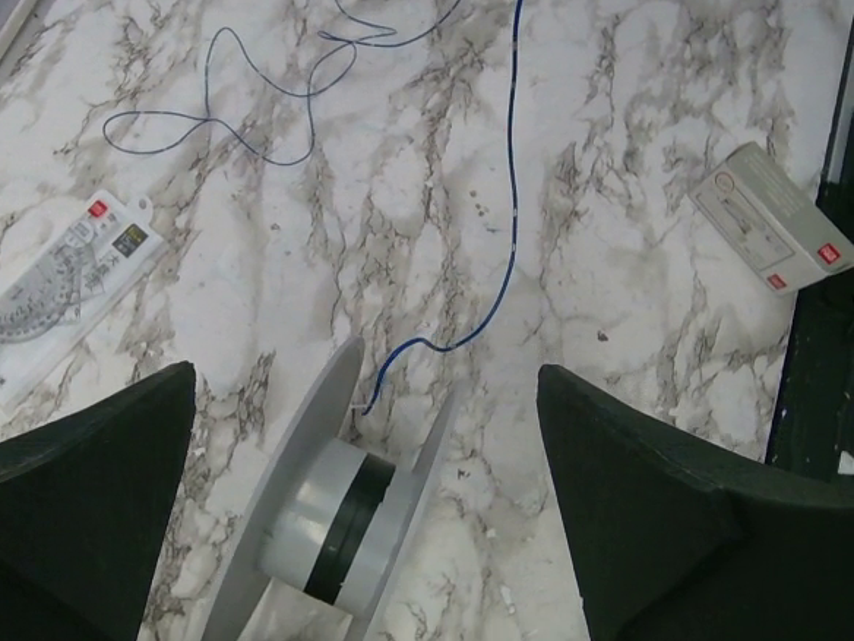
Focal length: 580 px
Operator: Which has less clearance from the photo's top edge, the white packet at pixel (16,338) or the spool at pixel (332,518)?
Robot: The white packet
Operator: If I exchange the positions of the white packet at pixel (16,338) and the spool at pixel (332,518), which way does the white packet at pixel (16,338) travel in this photo, right or left?
Robot: Right
Operator: For a person facing the camera, which one is on their left, the spool at pixel (332,518) or the white packet at pixel (16,338)?
Robot: The spool
